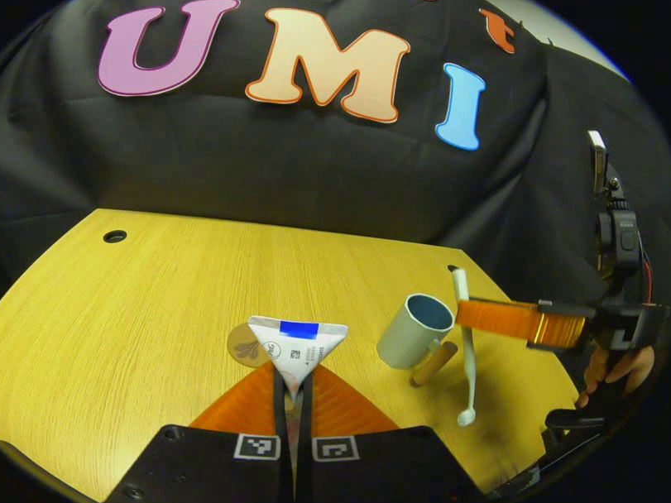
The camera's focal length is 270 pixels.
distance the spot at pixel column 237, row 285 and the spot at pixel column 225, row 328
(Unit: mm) It's about 106 mm.
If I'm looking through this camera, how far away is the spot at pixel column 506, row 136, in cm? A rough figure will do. Roughly 64 cm from the viewpoint.
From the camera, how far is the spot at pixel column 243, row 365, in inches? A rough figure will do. Estimated at 11 in.
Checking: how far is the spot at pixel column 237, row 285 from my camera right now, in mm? Roughly 404 mm from the viewpoint.
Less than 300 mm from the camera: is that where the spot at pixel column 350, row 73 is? No
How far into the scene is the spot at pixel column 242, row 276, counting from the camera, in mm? Maybe 426 mm.
